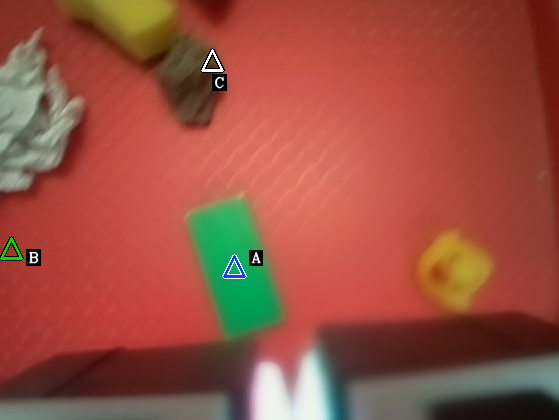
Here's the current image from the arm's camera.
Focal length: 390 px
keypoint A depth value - 18 cm
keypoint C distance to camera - 18 cm
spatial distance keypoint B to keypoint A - 12 cm
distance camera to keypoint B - 19 cm
